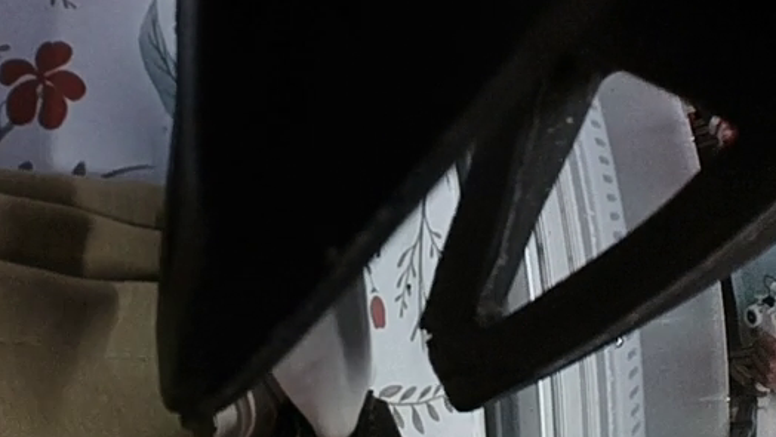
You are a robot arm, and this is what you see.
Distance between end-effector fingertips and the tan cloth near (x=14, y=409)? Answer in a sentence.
The tan cloth near (x=14, y=409) is located 6.1 centimeters from the end effector's fingertips.
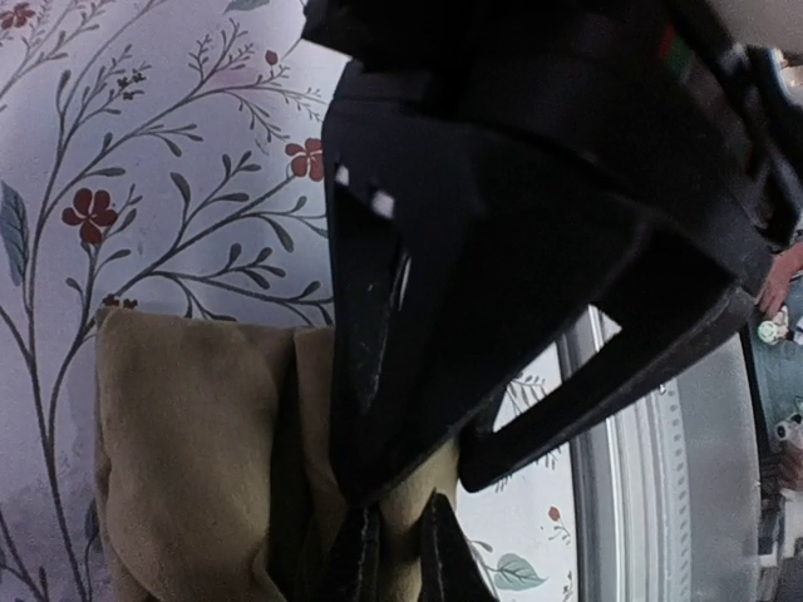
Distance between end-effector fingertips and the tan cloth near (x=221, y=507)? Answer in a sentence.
The tan cloth near (x=221, y=507) is located 4.3 centimeters from the end effector's fingertips.
